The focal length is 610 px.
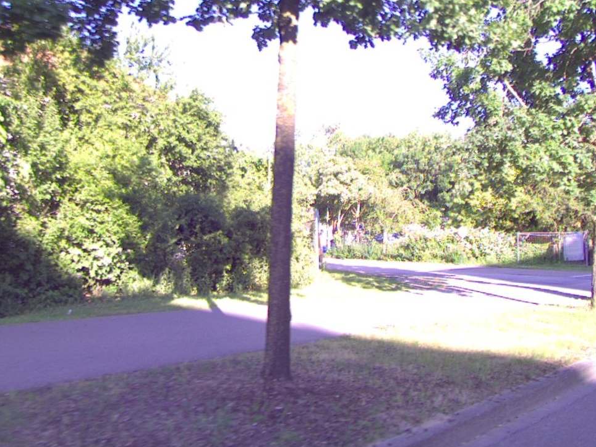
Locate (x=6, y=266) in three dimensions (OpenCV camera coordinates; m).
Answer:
(-5.97, 0.85, 11.86)

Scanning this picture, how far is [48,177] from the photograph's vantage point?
12.9 m

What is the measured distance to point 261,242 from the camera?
674 inches

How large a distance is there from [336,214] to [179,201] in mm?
36071

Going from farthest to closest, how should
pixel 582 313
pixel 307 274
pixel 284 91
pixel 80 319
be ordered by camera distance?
pixel 307 274 > pixel 582 313 > pixel 80 319 > pixel 284 91

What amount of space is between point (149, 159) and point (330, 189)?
25318 millimetres

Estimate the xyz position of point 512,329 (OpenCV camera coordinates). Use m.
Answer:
(3.17, 1.55, 9.84)

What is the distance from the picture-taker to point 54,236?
43.5 feet

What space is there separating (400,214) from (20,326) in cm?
4151

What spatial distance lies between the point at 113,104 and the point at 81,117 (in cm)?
128

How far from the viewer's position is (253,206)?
57.7ft

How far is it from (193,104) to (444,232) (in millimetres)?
25085

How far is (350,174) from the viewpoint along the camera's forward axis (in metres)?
41.5

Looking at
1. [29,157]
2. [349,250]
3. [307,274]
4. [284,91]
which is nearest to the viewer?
[284,91]

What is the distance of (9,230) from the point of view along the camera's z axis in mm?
11395

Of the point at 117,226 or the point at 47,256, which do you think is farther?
the point at 117,226

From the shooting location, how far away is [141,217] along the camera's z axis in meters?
13.5

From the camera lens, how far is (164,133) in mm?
16647

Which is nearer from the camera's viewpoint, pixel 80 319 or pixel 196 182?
pixel 80 319

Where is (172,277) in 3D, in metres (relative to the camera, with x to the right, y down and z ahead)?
(-2.97, 1.23, 14.23)

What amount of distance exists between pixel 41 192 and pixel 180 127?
4.75 m

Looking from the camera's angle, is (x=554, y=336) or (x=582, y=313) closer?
(x=554, y=336)

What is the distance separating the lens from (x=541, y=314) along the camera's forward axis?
39.3 ft
